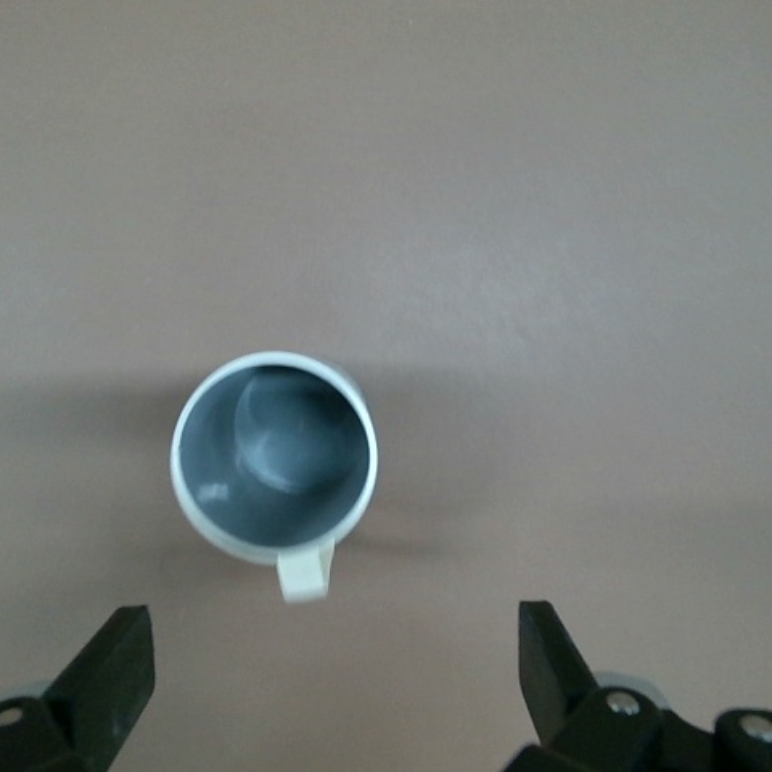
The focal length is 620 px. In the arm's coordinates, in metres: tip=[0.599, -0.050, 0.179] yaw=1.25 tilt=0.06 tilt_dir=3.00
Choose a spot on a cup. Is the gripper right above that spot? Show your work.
Cup: at (274, 441)
Where the gripper would land: (350, 527)
Error right in the picture ≈ -0.045 m
Error up in the picture ≈ 0.023 m
Picture right, in the arm's axes = (cos(yaw), sin(yaw)) = (cos(1.25), sin(1.25)) = (0.315, 0.949)
Picture up, in the arm's axes = (-sin(yaw), cos(yaw)) = (-0.949, 0.315)
Move = error right × picture right + error up × picture up = -0.045 × (0.315, 0.949) + 0.023 × (-0.949, 0.315) = (-0.036, -0.035) m
New position = tip + move = (0.599, -0.050) + (-0.036, -0.035) = (0.563, -0.085) m
Distance to move = √((-0.036)² + (-0.035)²) = 0.050 m
Lined up (within 0.02 m)? 0.050 ≥ 0.02, so no
